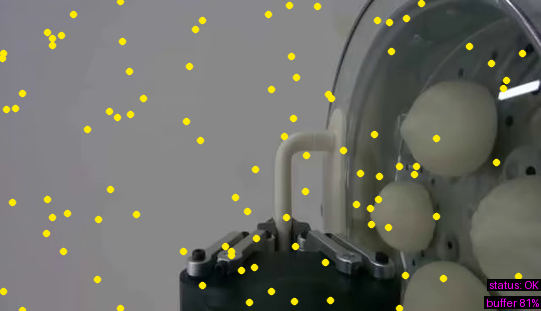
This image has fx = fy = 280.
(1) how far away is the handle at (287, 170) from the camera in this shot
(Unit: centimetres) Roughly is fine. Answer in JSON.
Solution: {"answer_cm": 23}
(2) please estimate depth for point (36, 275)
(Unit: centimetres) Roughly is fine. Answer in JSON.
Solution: {"answer_cm": 50}
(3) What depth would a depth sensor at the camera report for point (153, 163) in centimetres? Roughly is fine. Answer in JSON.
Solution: {"answer_cm": 52}
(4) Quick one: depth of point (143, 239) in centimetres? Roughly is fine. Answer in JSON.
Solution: {"answer_cm": 51}
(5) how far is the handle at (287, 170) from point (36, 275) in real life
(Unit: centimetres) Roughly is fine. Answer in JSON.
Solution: {"answer_cm": 55}
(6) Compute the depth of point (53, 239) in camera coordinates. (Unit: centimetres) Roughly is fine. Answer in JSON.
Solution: {"answer_cm": 50}
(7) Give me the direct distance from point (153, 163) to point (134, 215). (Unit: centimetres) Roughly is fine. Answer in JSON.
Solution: {"answer_cm": 10}
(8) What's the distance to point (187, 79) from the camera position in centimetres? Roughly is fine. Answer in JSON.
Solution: {"answer_cm": 55}
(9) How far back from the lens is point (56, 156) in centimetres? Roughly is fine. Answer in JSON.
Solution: {"answer_cm": 52}
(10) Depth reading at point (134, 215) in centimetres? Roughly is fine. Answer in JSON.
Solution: {"answer_cm": 51}
